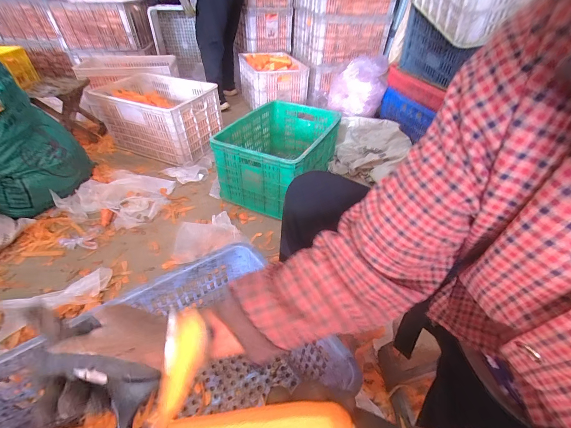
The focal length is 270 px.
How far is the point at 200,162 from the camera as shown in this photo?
4.100 feet

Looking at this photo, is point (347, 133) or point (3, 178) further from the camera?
point (347, 133)

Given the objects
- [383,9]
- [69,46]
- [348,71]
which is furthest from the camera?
[69,46]

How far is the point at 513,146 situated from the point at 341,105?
1.266m

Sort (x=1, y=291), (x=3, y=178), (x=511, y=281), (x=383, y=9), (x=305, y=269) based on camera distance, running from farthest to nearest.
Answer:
(x=383, y=9) → (x=3, y=178) → (x=1, y=291) → (x=305, y=269) → (x=511, y=281)

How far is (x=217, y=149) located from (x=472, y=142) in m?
0.854

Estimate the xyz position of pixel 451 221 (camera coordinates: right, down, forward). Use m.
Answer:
(0.136, 0.006, 0.218)

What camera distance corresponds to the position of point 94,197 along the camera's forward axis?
1036 mm

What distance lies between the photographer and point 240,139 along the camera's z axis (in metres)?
1.140

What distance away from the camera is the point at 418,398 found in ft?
1.942

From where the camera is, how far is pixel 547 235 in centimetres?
16.7

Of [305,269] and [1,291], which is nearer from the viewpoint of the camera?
[305,269]

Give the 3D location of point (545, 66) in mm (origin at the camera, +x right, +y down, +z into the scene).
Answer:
(151, -86, 155)

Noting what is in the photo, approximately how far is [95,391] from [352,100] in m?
1.397

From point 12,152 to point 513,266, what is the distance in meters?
1.269

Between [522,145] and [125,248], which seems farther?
[125,248]

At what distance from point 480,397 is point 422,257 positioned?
0.675 meters

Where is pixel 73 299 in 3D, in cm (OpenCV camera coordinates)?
(-56.9, 23.0, 71.6)

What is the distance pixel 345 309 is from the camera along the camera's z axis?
0.266 meters

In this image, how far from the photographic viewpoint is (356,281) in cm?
27.0

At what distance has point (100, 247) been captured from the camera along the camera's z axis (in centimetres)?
88.4

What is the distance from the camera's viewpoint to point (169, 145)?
120.4 cm

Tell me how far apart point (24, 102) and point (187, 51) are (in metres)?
1.754
